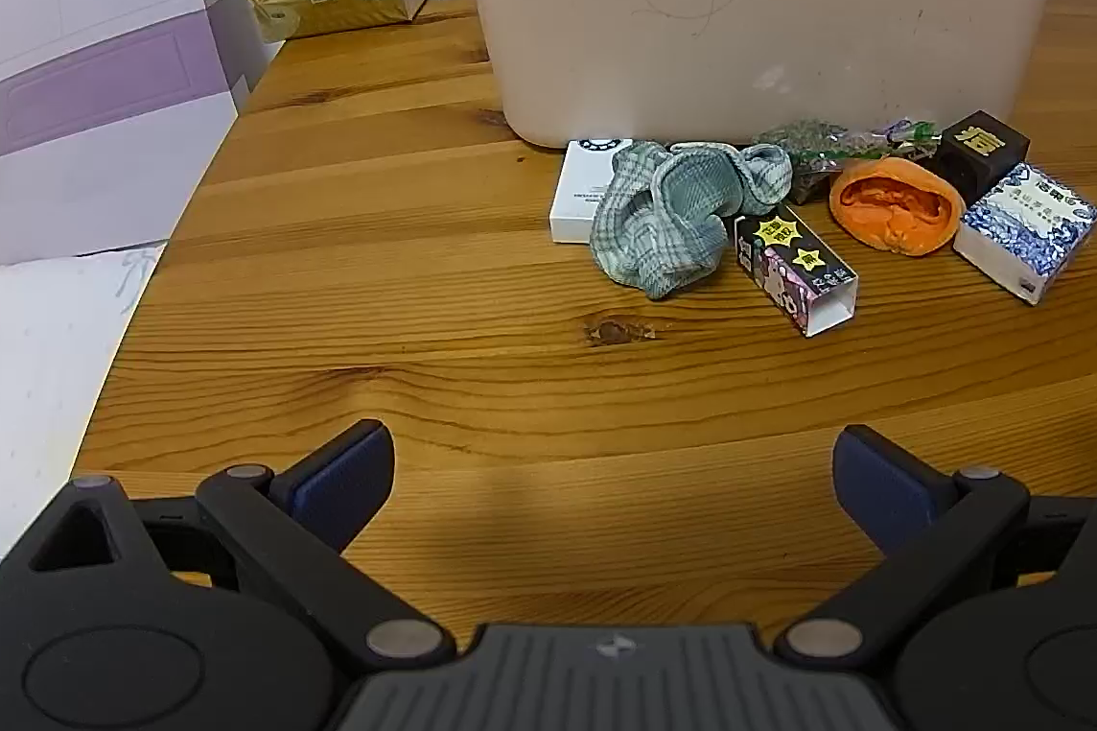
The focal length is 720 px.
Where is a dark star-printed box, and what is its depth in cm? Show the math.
Position in the image: (793, 270)
Edges: (746, 217), (846, 321)
Size in pixels = √((846 - 746)² + (321 - 217)²) = 144 px
Physical size ≈ 5.8 cm
Depth = focal length × physical size / size in pixels = 720 × 5.8 / 144 = 29.0 cm
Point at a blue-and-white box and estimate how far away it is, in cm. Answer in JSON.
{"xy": [1027, 228], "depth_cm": 27.4}
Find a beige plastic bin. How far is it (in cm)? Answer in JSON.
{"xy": [759, 15], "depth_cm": 29.4}
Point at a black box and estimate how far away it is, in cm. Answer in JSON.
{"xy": [983, 151], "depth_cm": 29.9}
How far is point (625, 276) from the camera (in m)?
0.29
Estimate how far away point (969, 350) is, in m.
0.26
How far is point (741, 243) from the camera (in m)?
0.29
